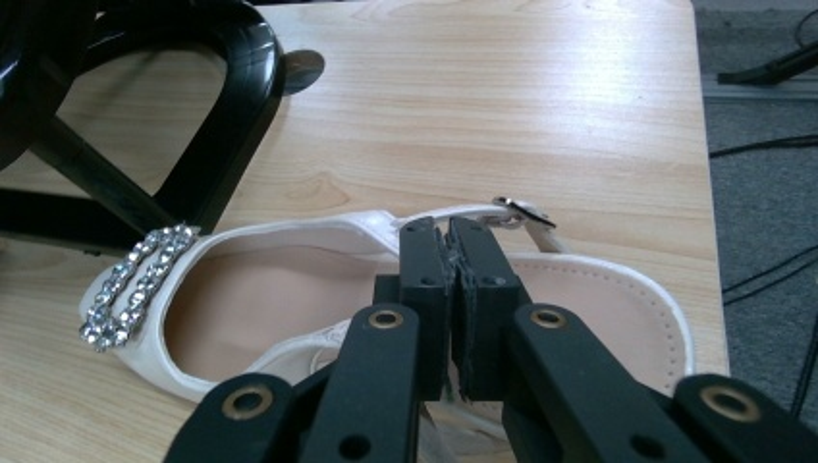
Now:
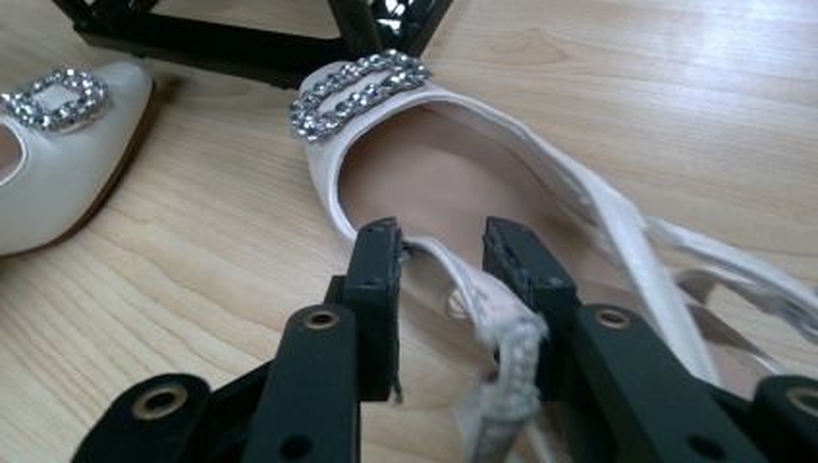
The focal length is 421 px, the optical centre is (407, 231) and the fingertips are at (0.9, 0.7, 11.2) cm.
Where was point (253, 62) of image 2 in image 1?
[61, 234]
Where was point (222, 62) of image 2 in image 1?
[30, 236]
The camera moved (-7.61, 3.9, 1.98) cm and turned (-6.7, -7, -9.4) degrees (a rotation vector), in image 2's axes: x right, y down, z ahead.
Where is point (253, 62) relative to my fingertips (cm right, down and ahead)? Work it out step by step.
Same point in image 1: (61, 234)
Lens distortion: small
Without the rotation = (61, 234) rotated by (6.7, 7, 9.4) degrees = (143, 138)
Shift in x = 143 - 253 = -110 px
Pixels from centre = 143 - 407 = -264 px
Depth = (focal length * move right - pixels from centre * move ahead) / shift = (421 * (-7.61) - (-264) * 1.98) / (-110) = (-3203.81 - (-522.72)) / (-110) = -2681.09 / (-110) = 24.4 cm
Right of the camera = (x - centre x) * depth / focal length = (253 - 407) * 24.4 / 421 = -8.9 cm
Down from the camera = (y - centre y) * depth / focal length = (62 - 231) * 24.4 / 421 = -9.8 cm
Offset = (right, down, depth) - fingertips = (-8.9, -9.8, 24.4) - (0.9, 0.7, 11.2) = (-9.8, -10.5, 13.2) cm
Would the fingertips close on that exact spot? no
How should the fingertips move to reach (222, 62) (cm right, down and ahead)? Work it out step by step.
Same point in image 1: (30, 236)
Lens distortion: small
Without the rotation = (30, 236) rotated by (6.7, 7, 9.4) degrees = (117, 136)
Shift in x = 117 - 222 = -105 px
Pixels from centre = 117 - 407 = -290 px
Depth = (focal length * move right - pixels from centre * move ahead) / shift = (421 * (-7.61) - (-290) * 1.98) / (-105) = (-3203.81 - (-574.2)) / (-105) = -2629.61 / (-105) = 25.0 cm
Right of the camera = (x - centre x) * depth / focal length = (222 - 407) * 25.0 / 421 = -11.0 cm
Down from the camera = (y - centre y) * depth / focal length = (62 - 231) * 25.0 / 421 = -10.0 cm
Offset = (right, down, depth) - fingertips = (-11.0, -10.0, 25.0) - (0.9, 0.7, 11.2) = (-11.9, -10.7, 13.8) cm
Would the fingertips close on that exact spot? no
